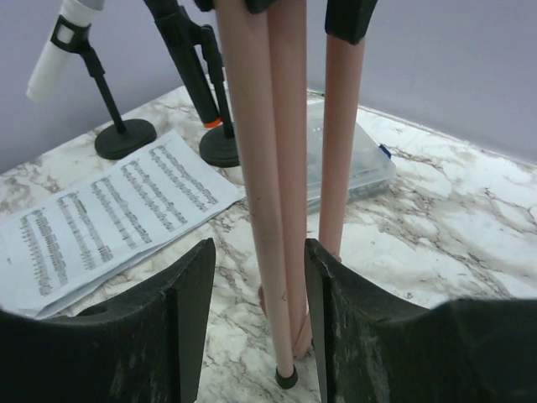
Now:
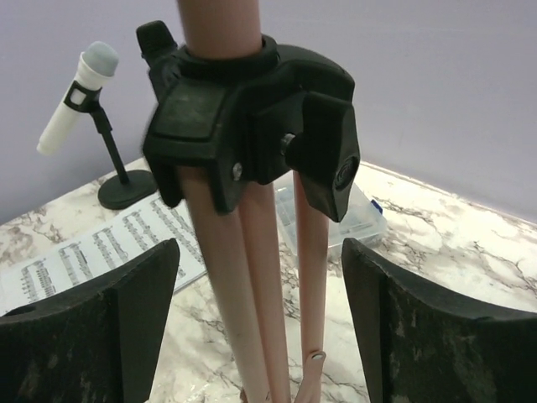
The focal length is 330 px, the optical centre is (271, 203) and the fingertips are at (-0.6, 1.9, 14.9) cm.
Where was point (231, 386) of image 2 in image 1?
[235, 328]
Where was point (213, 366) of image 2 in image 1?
[217, 309]
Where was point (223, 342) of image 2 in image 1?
[227, 287]
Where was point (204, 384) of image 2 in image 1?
[209, 326]
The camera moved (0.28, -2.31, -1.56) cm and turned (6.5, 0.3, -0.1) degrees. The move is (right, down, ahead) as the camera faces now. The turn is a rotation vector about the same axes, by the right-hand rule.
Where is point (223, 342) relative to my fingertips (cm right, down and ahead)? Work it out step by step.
Same point in image 1: (227, 287)
Lens distortion: small, but the parallax is too slight for a reliable depth
Estimated depth ≈ 37.2 cm
Right of the camera = (x - centre x) · depth / focal length = (223 - 271) · 37.2 / 330 = -5.4 cm
Down from the camera = (y - centre y) · depth / focal length = (342 - 203) · 37.2 / 330 = 15.7 cm
From the fingertips = (right, down, depth) - fingertips = (-5.4, 15.7, 37.2) - (-0.6, 1.9, 14.9) = (-4.8, 13.8, 22.3) cm
Would the fingertips close on that exact spot? no
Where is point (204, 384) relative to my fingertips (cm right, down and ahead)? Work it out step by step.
Same point in image 1: (209, 326)
Lens distortion: small, but the parallax is too slight for a reliable depth
Estimated depth ≈ 33.7 cm
Right of the camera ≈ -6.9 cm
Down from the camera ≈ 18.7 cm
From the fingertips = (right, down, depth) - fingertips = (-6.9, 18.7, 33.7) - (-0.6, 1.9, 14.9) = (-6.3, 16.8, 18.8) cm
Would the fingertips close on that exact spot? no
